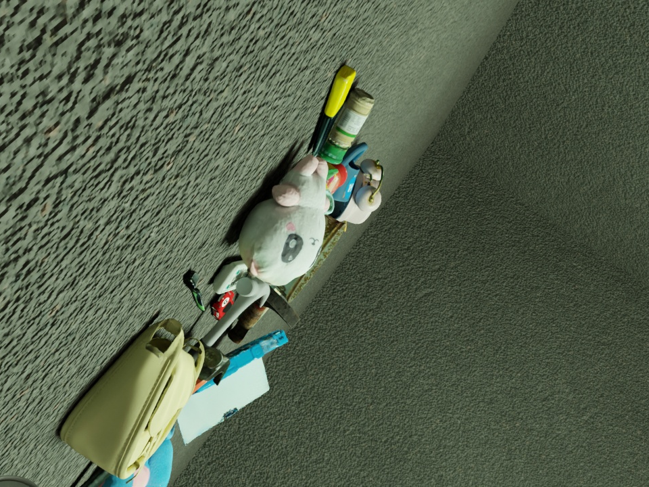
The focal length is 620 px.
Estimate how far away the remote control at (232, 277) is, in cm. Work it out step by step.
Edges: (242, 260), (216, 293)
Physical size across the line of sight ≈ 6.2 cm
Size in pixels = √((242 - 216)² + (293 - 260)²) = 42 px
Distance = focal length · physical size / size in pixels = 620 · 6.2 / 42 = 91.5 cm
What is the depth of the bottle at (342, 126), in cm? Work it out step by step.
Edges: (366, 91), (327, 162)
Physical size across the line of sight ≈ 11.6 cm
Size in pixels = √((366 - 327)² + (162 - 91)²) = 81 px
Distance = focal length · physical size / size in pixels = 620 · 11.6 / 81 = 88.8 cm
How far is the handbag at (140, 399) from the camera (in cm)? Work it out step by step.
Edges: (182, 326), (74, 451)
Physical size across the line of sight ≈ 20.7 cm
Size in pixels = √((182 - 74)² + (451 - 326)²) = 165 px
Distance = focal length · physical size / size in pixels = 620 · 20.7 / 165 = 77.8 cm
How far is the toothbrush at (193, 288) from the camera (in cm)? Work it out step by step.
Edges: (191, 269), (202, 311)
Physical size across the line of sight ≈ 5.6 cm
Size in pixels = √((202 - 191)² + (311 - 269)²) = 43 px
Distance = focal length · physical size / size in pixels = 620 · 5.6 / 43 = 80.7 cm
